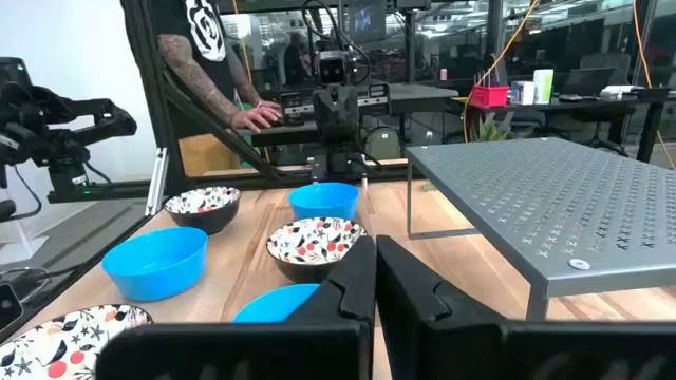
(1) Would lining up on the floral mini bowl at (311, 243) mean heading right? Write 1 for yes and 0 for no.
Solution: 0
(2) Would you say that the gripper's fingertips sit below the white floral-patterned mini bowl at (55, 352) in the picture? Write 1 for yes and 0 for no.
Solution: 0
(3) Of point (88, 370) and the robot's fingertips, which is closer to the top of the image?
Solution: the robot's fingertips
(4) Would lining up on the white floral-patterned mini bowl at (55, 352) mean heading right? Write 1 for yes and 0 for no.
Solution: 0
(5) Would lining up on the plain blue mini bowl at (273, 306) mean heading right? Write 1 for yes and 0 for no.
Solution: 0
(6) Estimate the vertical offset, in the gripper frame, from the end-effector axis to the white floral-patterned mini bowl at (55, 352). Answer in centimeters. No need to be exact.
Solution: 17 down
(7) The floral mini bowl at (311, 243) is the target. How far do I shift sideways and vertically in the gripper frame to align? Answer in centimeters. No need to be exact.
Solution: 6 left / 17 down
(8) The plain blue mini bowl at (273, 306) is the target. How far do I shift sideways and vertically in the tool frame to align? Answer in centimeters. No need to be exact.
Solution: 8 left / 16 down
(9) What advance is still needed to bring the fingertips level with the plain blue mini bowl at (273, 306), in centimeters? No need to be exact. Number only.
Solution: 17
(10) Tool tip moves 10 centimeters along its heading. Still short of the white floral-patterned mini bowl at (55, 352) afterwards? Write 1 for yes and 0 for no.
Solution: 1
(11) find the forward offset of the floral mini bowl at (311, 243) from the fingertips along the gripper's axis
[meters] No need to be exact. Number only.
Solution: 0.31
